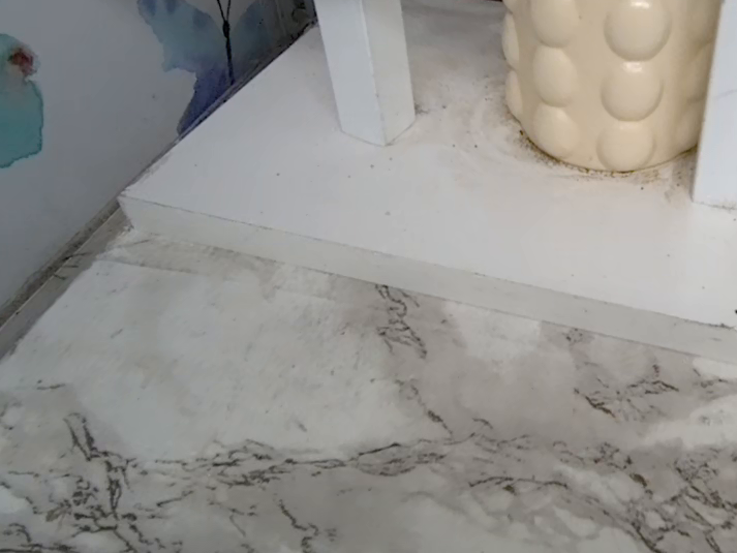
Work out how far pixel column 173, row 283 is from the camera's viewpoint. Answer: Pixel column 173, row 283 sits about 30 cm away.
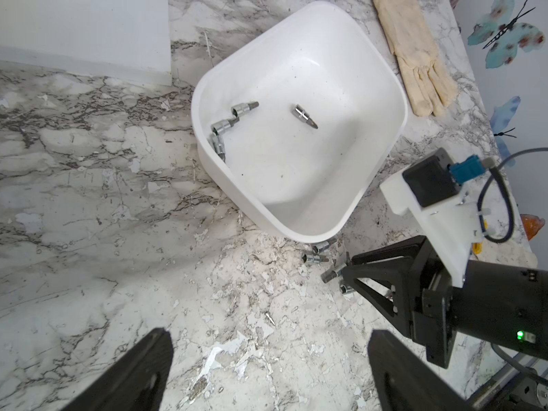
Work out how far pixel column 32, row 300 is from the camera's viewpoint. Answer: Pixel column 32, row 300 sits about 16 cm away.
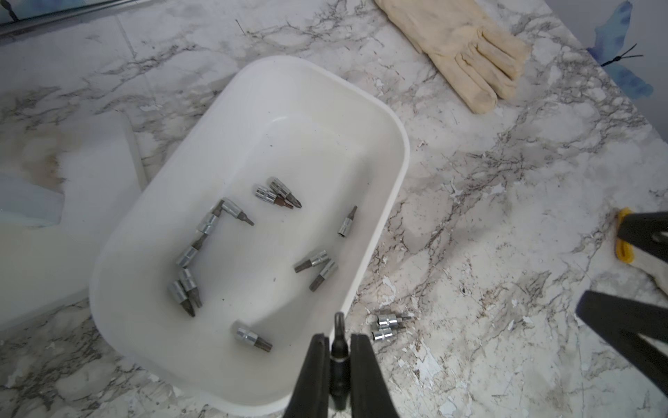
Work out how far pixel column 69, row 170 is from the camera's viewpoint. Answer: Pixel column 69, row 170 sits about 21 cm away.
